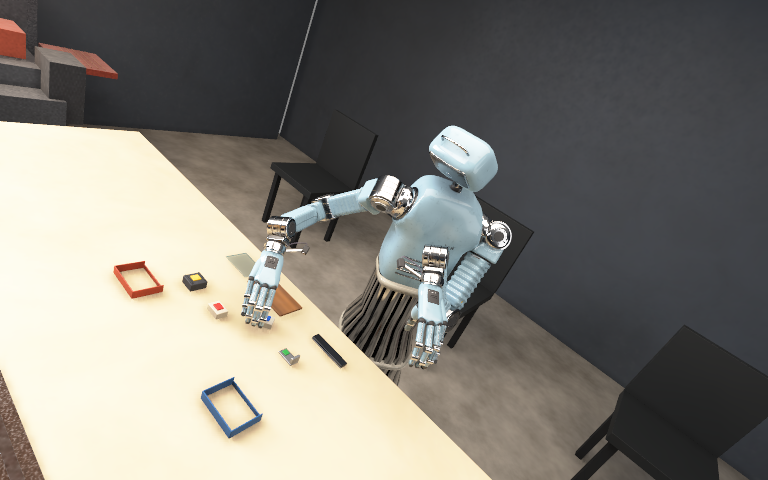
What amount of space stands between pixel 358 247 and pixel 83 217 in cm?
226.6

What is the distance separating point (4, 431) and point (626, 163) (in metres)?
3.407

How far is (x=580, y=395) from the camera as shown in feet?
9.224

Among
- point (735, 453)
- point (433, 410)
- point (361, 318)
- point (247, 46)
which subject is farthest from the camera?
point (247, 46)

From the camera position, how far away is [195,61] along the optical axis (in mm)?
3746

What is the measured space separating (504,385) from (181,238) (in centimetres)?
212.3

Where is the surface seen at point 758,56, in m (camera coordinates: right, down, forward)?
(2.275, -1.115, 2.438)

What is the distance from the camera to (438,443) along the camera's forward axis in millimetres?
1046

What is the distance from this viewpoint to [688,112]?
2671 mm

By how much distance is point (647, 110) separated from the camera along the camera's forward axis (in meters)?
2.803

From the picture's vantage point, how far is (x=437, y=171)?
3853mm

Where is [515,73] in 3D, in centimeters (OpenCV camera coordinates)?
(108.2, -137.0, 330.1)

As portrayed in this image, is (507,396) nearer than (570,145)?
Yes

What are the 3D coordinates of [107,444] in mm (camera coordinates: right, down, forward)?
(-517, 383, 751)

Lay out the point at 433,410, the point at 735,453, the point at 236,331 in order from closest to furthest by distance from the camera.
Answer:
the point at 236,331 → the point at 433,410 → the point at 735,453

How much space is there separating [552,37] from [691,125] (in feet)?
3.860

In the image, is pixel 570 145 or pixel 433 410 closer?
pixel 433 410

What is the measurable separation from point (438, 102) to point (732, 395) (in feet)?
9.745

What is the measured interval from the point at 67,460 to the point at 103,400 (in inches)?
4.97

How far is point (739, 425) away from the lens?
1.863 meters

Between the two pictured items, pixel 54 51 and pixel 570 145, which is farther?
pixel 570 145

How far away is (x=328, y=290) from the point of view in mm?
2717

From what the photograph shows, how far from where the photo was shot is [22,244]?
3.525ft
